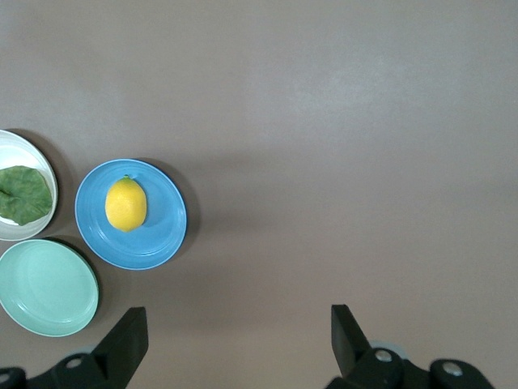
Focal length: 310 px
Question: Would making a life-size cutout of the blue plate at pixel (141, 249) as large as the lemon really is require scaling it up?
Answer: no

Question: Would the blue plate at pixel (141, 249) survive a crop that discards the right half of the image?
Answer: yes

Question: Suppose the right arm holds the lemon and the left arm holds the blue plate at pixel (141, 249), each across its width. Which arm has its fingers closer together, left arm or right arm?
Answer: right arm

